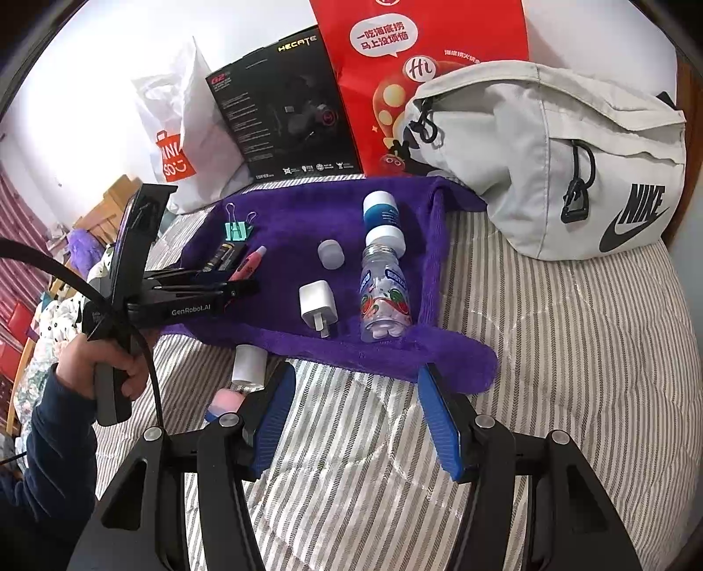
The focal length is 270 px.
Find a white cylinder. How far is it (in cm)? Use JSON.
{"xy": [250, 359], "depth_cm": 20.7}
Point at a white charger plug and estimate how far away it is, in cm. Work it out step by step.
Position in the image: (318, 310)
Edge pixels: (301, 314), (335, 306)
Size in pixels = √((335 − 301)² + (314 − 306)²) = 35 px
Physical size ≈ 2.8 cm
Distance from the camera = focal length × physical size / size in pixels = 270 × 2.8 / 35 = 21.6 cm
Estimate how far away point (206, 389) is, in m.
0.226
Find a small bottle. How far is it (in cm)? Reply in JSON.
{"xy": [384, 290], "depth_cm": 19.3}
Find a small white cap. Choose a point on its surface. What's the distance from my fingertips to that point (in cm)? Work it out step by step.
Where the fingertips would meet: at (359, 372), depth ≈ 12.9 cm
Small white cap: at (391, 236), depth ≈ 22.9 cm
Ahead = object depth − fingertip depth = 22.9 − 12.9 = 10.0 cm
Right of the fingertips ≈ 2.8 cm
Down from the fingertips ≈ -9.0 cm
Straight-line distance = √(ahead² + right² + down²) = √(10.0² + 2.8² + (-9.0)²) = 13.7 cm
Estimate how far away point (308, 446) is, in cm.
17.9
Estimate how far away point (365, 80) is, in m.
0.235
